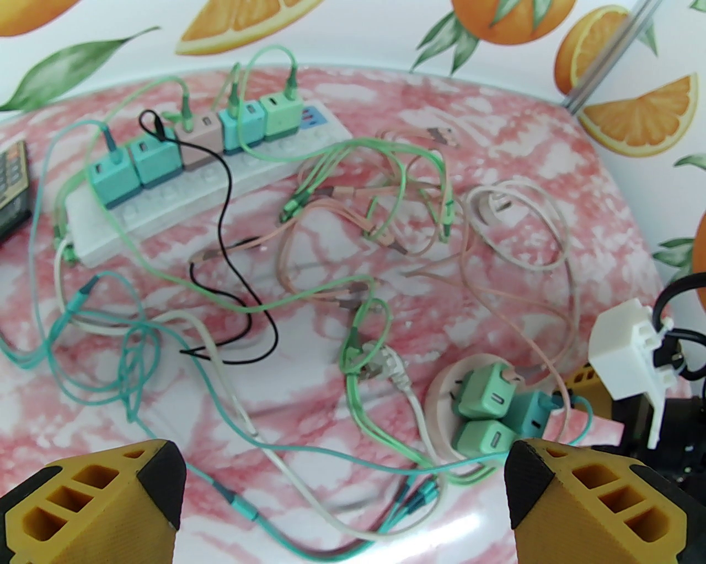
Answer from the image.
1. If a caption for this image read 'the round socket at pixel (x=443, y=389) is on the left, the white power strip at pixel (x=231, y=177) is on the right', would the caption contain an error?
yes
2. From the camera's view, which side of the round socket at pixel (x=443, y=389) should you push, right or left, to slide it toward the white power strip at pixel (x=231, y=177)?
right
